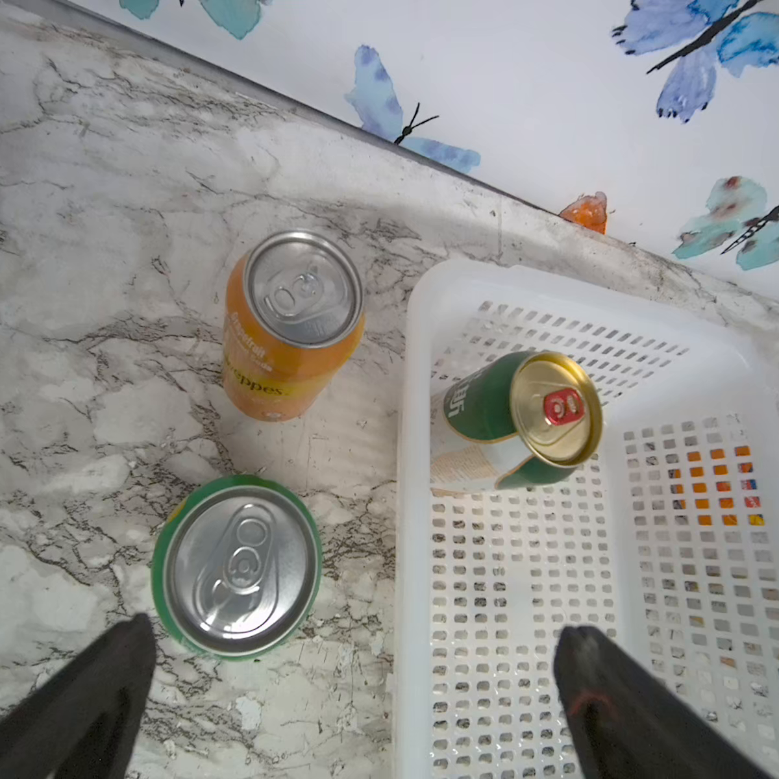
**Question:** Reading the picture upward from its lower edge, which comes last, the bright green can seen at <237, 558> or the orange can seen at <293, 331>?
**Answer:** the orange can

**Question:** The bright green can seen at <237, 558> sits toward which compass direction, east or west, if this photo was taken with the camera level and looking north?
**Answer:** west

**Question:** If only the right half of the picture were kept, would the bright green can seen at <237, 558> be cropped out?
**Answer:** yes

